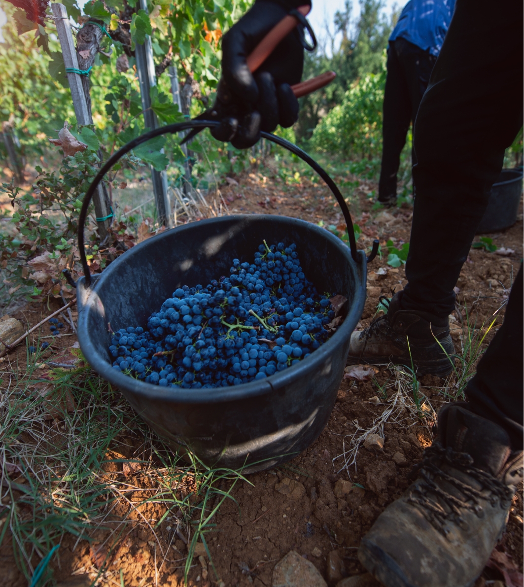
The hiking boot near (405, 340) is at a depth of 31 in.
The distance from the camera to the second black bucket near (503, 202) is 53 in.
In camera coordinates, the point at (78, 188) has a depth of 38 in.
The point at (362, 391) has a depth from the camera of 31 in.
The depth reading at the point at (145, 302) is 31 in.
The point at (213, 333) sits 25 in from the camera.
